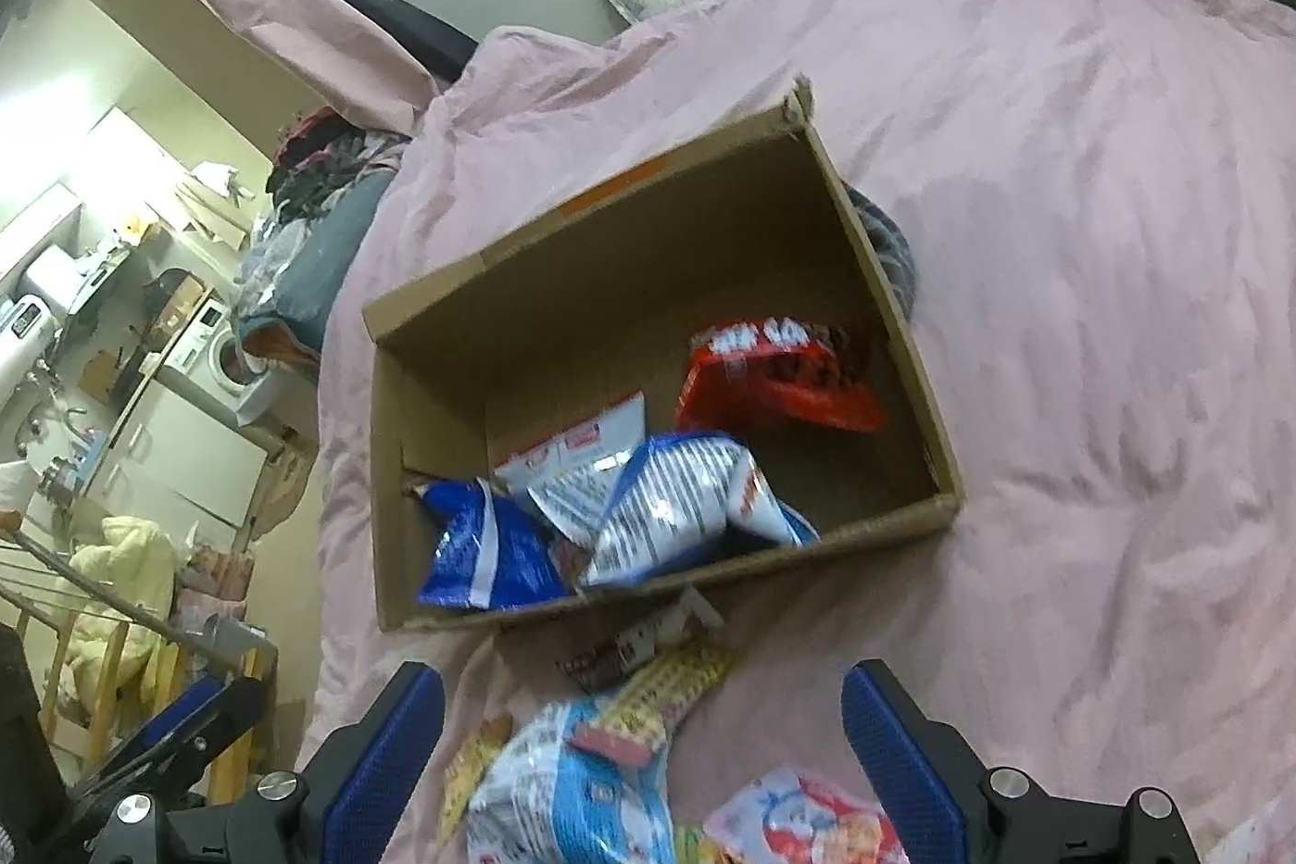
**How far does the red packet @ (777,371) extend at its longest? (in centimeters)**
7.4

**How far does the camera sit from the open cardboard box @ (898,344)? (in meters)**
0.193

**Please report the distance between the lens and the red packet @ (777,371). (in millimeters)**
236

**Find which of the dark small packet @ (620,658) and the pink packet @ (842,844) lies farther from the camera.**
dark small packet

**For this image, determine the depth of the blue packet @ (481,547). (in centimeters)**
27.6

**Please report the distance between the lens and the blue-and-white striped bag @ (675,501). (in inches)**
8.3

